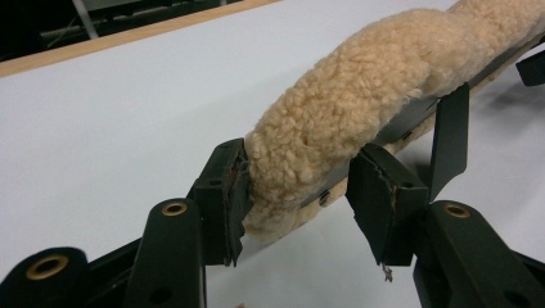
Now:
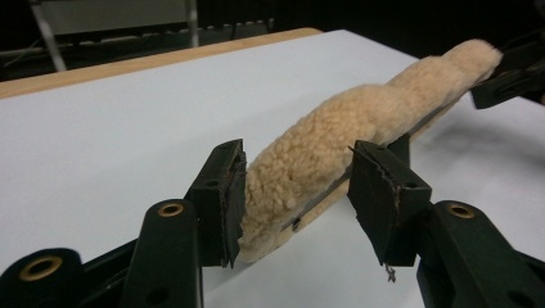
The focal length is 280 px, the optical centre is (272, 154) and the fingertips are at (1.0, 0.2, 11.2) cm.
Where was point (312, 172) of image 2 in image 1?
[336, 132]
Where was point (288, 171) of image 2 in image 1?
[302, 132]
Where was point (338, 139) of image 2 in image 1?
[373, 84]
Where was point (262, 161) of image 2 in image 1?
[268, 119]
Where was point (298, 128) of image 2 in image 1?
[316, 73]
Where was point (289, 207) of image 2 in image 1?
[304, 180]
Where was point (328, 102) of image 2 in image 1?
[359, 33]
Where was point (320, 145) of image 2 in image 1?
[347, 94]
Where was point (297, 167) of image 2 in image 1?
[314, 126]
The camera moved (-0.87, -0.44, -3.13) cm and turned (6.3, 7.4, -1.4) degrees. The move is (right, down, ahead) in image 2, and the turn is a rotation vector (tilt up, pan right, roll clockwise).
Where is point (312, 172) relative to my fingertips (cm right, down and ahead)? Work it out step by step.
In image 1: (336, 132)
Lens distortion: small
Without the rotation = (336, 132) rotated by (-6.3, -7.4, 1.4) degrees = (299, 164)
Parallax in x = 299 - 312 = -13 px
Pixels from centre = 299 - 272 = 27 px
Depth = (focal length * move right - pixels from centre * move ahead) / parallax = (280 * (-0.87) - 27 * (-3.13)) / (-13) = (-243.6 - (-84.51)) / (-13) = -159.09 / (-13) = 12.2 cm
Right of the camera = (x - centre x) * depth / focal length = (312 - 272) * 12.2 / 280 = 1.7 cm
Down from the camera = (y - centre y) * depth / focal length = (172 - 154) * 12.2 / 280 = 0.8 cm
Offset = (right, down, depth) - fingertips = (1.7, 0.8, 12.2) - (1.0, 0.2, 11.2) = (0.7, 0.6, 1.0) cm
Between the fingers? maybe
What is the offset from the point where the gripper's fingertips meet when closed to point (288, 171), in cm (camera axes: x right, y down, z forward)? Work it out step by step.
In image 1: (302, 132)
Lens distortion: small
Without the rotation = (302, 132) rotated by (-6.3, -7.4, 1.4) degrees = (266, 163)
Parallax in x = 266 - 288 = -22 px
Pixels from centre = 266 - 272 = -6 px
Depth = (focal length * move right - pixels from centre * move ahead) / parallax = (280 * (-0.87) - (-6) * (-3.13)) / (-22) = (-243.6 - 18.78) / (-22) = -262.38 / (-22) = 11.9 cm
Right of the camera = (x - centre x) * depth / focal length = (288 - 272) * 11.9 / 280 = 0.7 cm
Down from the camera = (y - centre y) * depth / focal length = (171 - 154) * 11.9 / 280 = 0.7 cm
Offset = (right, down, depth) - fingertips = (0.7, 0.7, 11.9) - (1.0, 0.2, 11.2) = (-0.3, 0.5, 0.7) cm
Between the fingers? maybe
